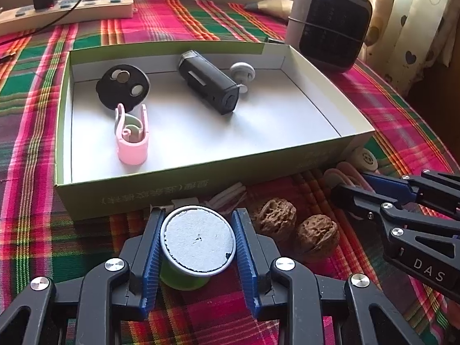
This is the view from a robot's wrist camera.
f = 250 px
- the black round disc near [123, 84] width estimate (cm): 4.1
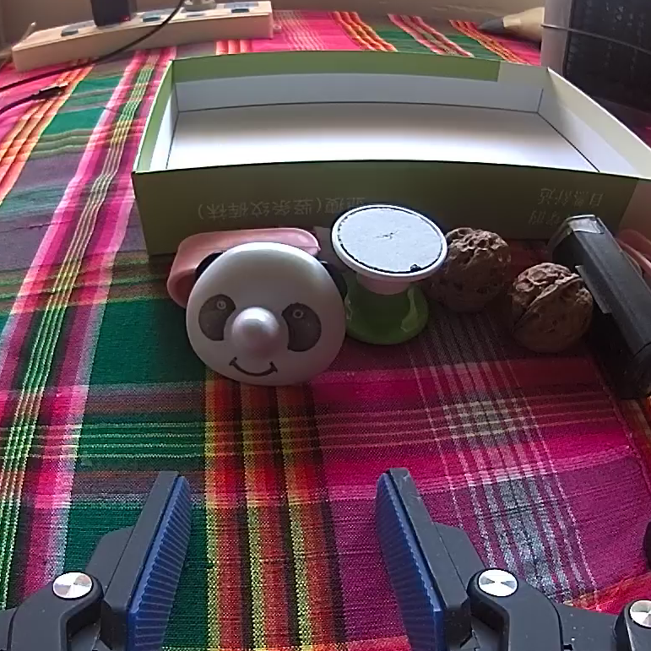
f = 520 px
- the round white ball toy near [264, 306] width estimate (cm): 4.3
